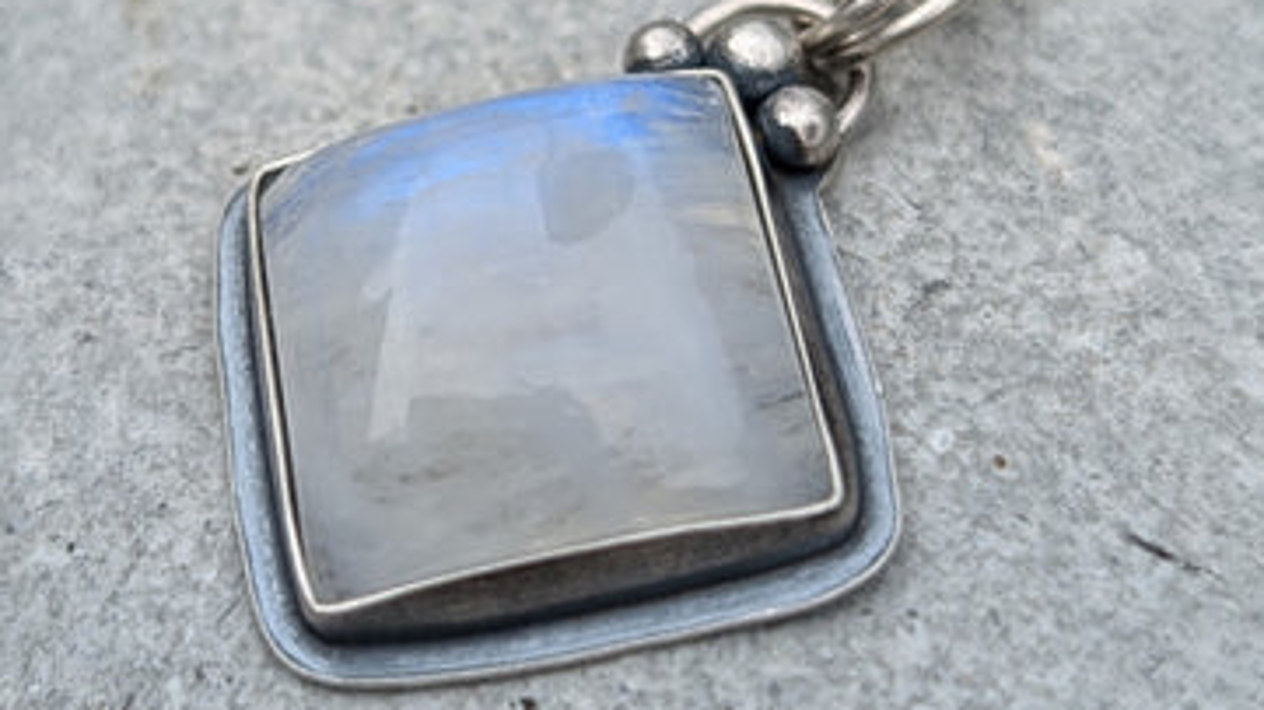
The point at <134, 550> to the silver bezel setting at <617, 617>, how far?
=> I get 1.6 centimetres.
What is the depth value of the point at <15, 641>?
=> Depth: 9.9 centimetres.
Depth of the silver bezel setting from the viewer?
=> Close to 9.7 centimetres.
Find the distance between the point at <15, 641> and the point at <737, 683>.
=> approx 2.3 centimetres
